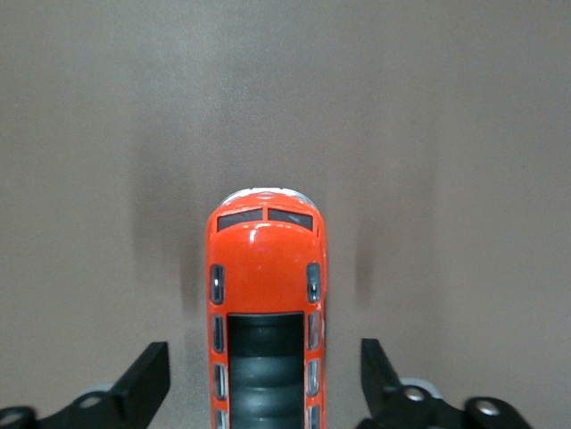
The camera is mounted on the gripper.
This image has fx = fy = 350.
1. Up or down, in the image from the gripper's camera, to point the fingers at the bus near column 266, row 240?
Go up to aim at the bus near column 266, row 240.
